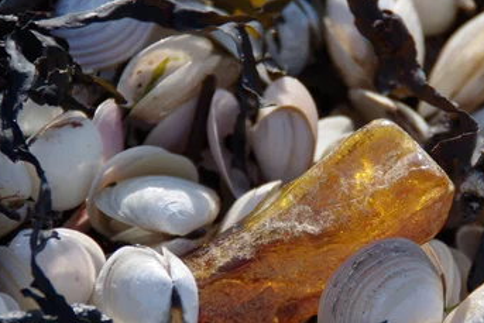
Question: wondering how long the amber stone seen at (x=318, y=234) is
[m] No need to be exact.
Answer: 0.05 meters

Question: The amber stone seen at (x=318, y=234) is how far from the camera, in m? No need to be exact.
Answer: 0.23 meters

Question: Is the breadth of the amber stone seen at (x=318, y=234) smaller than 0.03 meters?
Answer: yes

